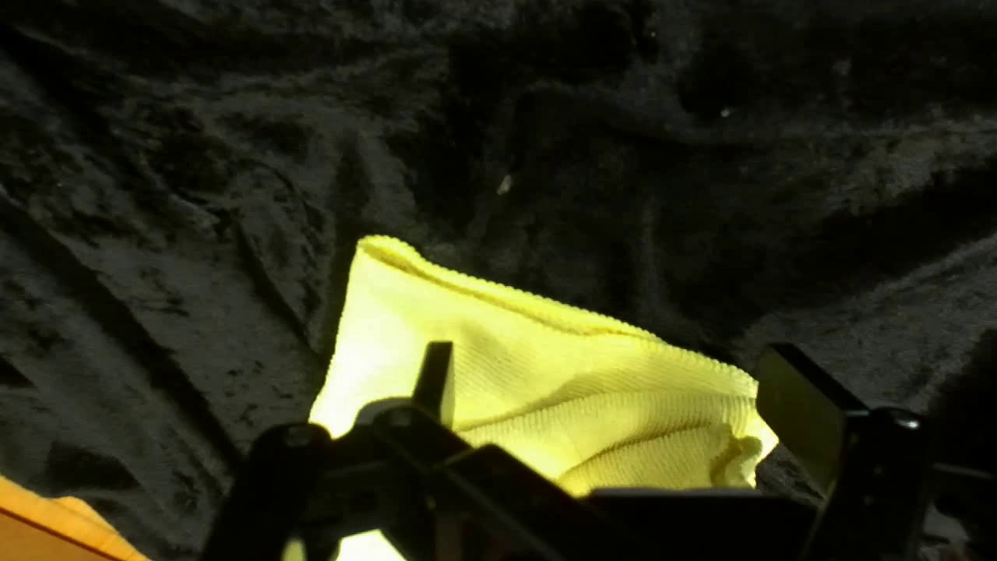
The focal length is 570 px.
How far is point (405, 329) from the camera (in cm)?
18.0
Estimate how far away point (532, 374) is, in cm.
18.1
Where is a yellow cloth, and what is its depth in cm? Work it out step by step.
Pixel: (621, 411)
Edge pixels: (339, 330), (771, 450)
Apparent span = √((771 − 339)² + (450 − 330)²) = 448 px
Actual span ≈ 14.6 cm
Distance = focal length × actual span / apparent span = 570 × 14.6 / 448 = 18.6 cm
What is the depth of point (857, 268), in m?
0.17
